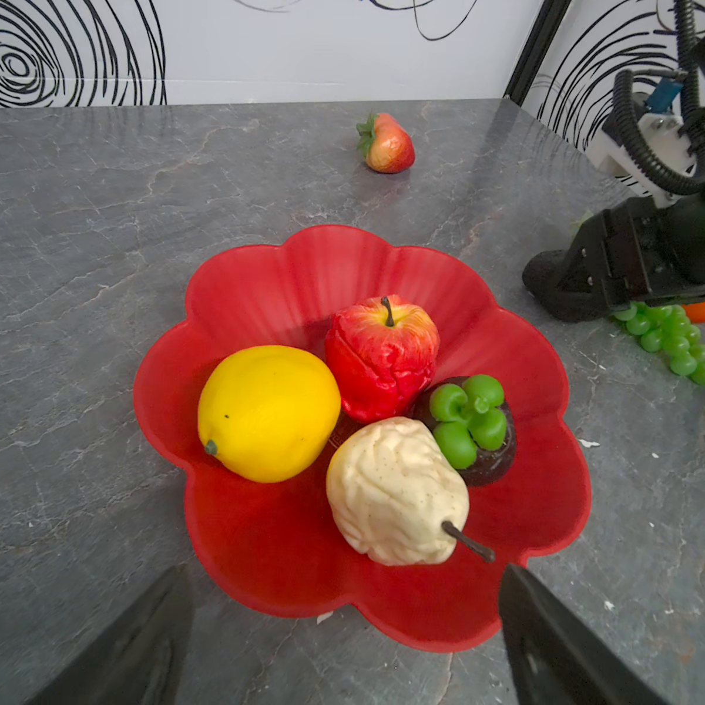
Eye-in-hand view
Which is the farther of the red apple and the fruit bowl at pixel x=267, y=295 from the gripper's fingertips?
the fruit bowl
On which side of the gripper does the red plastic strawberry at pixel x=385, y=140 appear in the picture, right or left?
right
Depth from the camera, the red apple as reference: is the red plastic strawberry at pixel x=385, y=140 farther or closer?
farther
